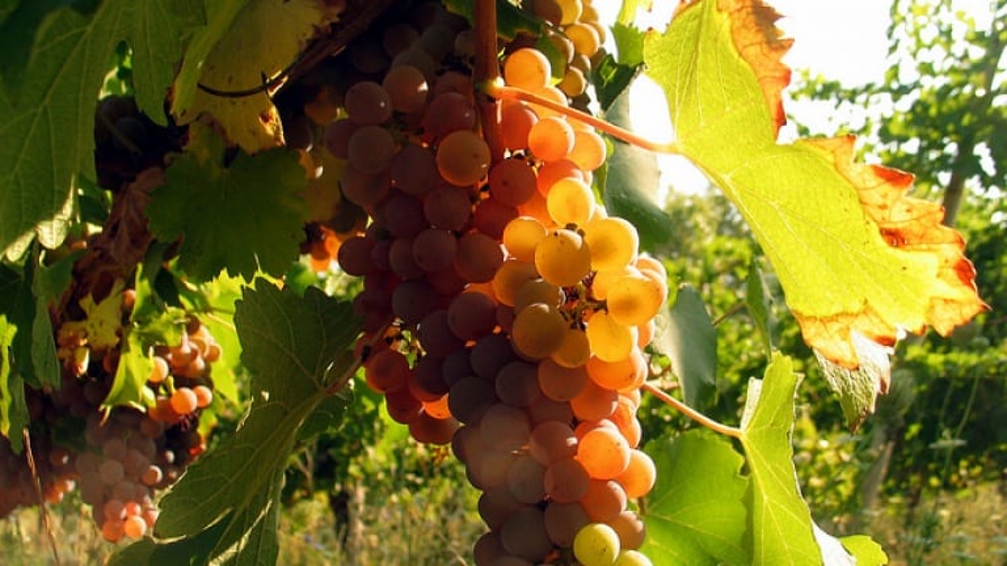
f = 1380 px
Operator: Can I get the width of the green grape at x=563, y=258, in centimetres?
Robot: about 1.5 cm
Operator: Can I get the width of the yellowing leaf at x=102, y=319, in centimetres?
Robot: about 3.0 cm
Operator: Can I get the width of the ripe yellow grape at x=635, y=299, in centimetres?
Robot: about 1.6 cm
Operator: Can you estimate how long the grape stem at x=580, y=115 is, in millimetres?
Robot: about 60 mm
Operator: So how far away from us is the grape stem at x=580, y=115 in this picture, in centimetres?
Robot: about 39.4 cm
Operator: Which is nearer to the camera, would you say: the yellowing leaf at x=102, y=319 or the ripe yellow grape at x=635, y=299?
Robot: the ripe yellow grape
